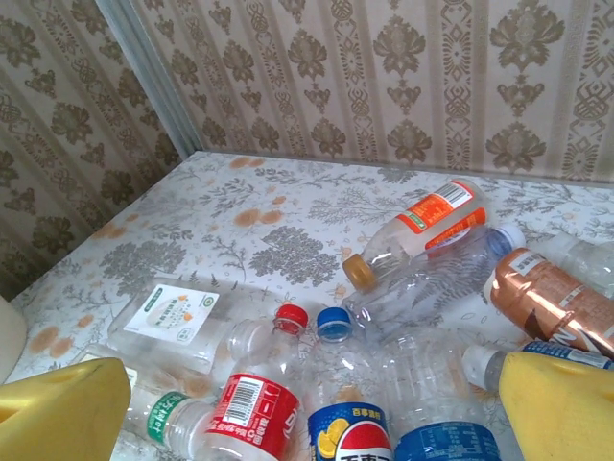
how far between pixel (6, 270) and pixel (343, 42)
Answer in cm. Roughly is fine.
Close to 64 cm.
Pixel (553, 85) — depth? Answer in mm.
It's 408 mm away.
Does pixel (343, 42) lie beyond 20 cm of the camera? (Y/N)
Y
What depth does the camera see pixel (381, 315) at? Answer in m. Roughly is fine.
About 0.37 m from the camera.
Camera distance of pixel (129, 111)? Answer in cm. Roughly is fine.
That's 73 cm.
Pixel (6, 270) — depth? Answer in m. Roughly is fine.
The camera is 0.61 m from pixel (6, 270).
